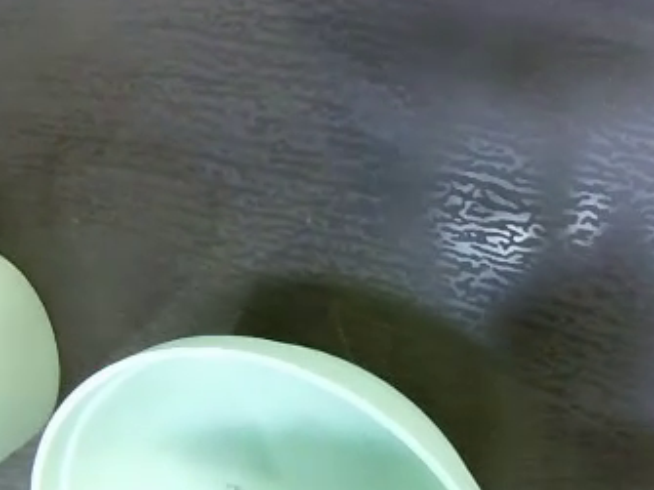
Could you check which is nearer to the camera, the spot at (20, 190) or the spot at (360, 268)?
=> The spot at (360, 268)
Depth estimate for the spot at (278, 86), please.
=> 6.9 inches
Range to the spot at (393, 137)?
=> 6.7 inches
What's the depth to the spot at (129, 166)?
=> 7.6 inches
